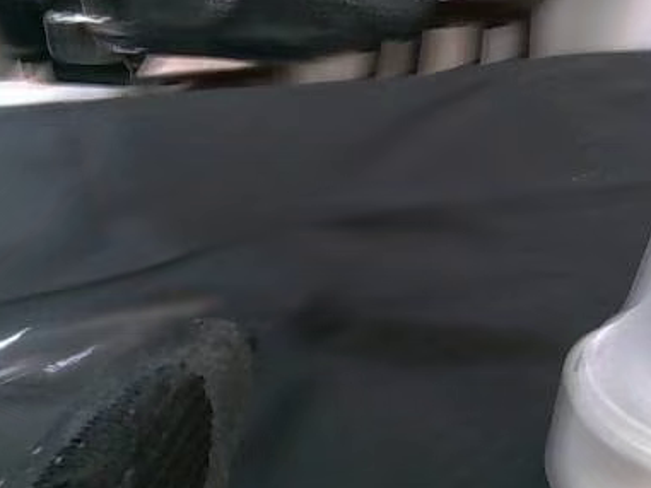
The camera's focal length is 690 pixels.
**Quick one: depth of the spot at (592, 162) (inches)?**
16.1 in

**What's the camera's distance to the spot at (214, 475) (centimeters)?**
9.0 cm

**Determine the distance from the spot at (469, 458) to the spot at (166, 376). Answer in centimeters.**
18.5 cm

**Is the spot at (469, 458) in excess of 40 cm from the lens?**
no

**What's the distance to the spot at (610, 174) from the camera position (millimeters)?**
396 mm

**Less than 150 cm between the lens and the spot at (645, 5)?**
yes

